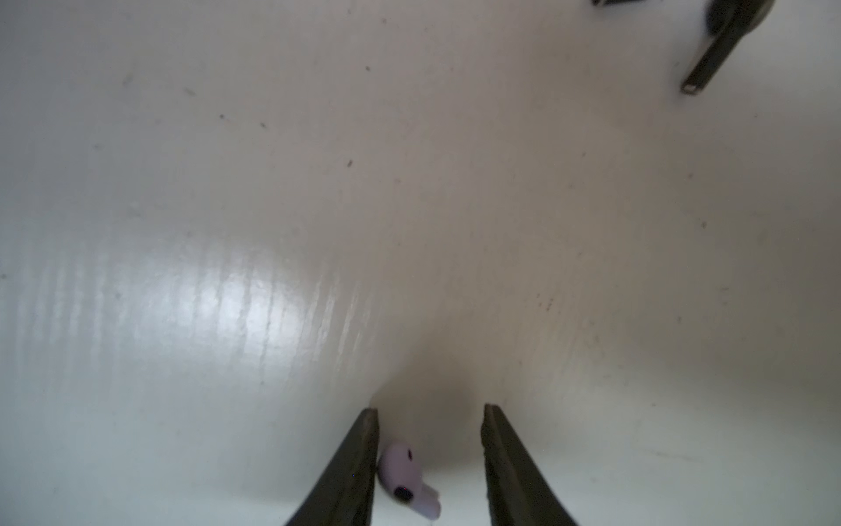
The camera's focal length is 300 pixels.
Query: Find the gripper displacement, left-right and up-down in the camera view, that aligns it with the lavender earbud at pixel x=398, y=470. Use millimeters. A rough figure will do.
Result: Left: 9 millimetres; down: 13 millimetres
Query: What's the depth of the lavender earbud at pixel x=398, y=470 in this frame in millimeters? A rough figure will do.
Result: About 95 millimetres
